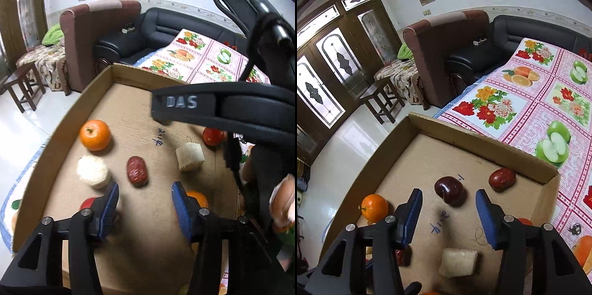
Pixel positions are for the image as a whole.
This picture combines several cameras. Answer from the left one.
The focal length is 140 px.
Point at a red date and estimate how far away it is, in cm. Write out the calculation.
Pixel: (137, 172)
Edge pixels: (126, 173), (147, 169)
Span in pixels = sqrt((147 - 126)^2 + (173 - 169)^2) = 21 px
True span ≈ 2.2 cm
Distance from the camera = focal length * true span / span in pixels = 140 * 2.2 / 21 = 14.7 cm
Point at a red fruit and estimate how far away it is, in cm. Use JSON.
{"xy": [212, 136], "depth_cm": 17.3}
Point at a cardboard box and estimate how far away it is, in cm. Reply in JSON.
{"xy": [65, 127], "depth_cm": 14.3}
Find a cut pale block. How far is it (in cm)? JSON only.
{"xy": [189, 159], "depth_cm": 14.5}
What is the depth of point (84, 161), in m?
0.119
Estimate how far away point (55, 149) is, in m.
0.131
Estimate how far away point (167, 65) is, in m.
0.290
